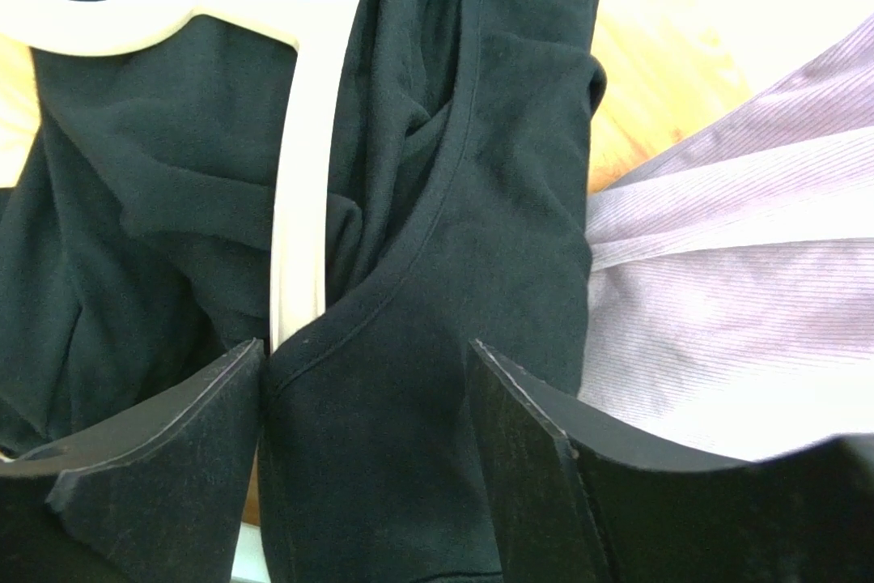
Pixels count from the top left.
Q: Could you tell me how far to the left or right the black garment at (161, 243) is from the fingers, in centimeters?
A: 6.4 centimeters left.
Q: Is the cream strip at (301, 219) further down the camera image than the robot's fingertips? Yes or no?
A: No.
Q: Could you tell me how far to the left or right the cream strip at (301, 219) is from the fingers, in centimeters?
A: 1.8 centimeters left.
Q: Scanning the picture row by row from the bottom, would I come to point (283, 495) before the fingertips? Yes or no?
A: Yes.
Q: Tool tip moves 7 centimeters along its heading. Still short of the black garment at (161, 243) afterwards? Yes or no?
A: No.
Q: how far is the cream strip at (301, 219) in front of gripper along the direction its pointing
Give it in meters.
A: 0.025 meters.
